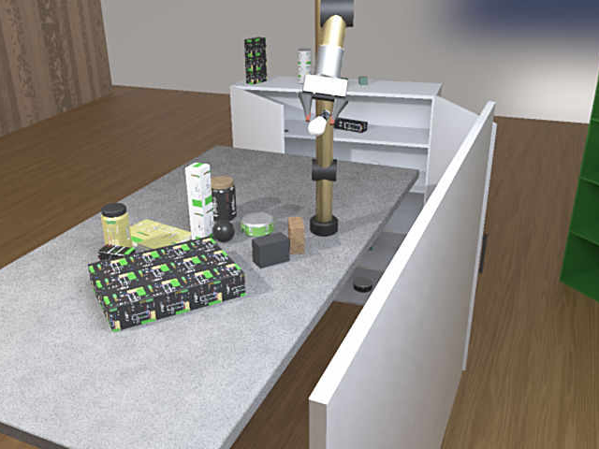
How far back from the lens is the book seen at (156, 235)? In m, please. Answer in JSON.
Answer:
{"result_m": 1.54}
Tell me which of the bulb seen at (319, 123) and the spot at pixel (229, 262) sits nearer to the lens. Answer in JSON.
Answer:
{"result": "bulb seen at (319, 123)"}
In three-dimensional space, how far apart are the can seen at (257, 224) and the book seen at (156, 235)? In m, please. Answer in JSON.
Answer:
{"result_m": 0.26}
Between the spot at pixel (223, 400) and the can seen at (257, 224), which is further from where the shot was taken? Answer in JSON.
Answer:
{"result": "can seen at (257, 224)"}
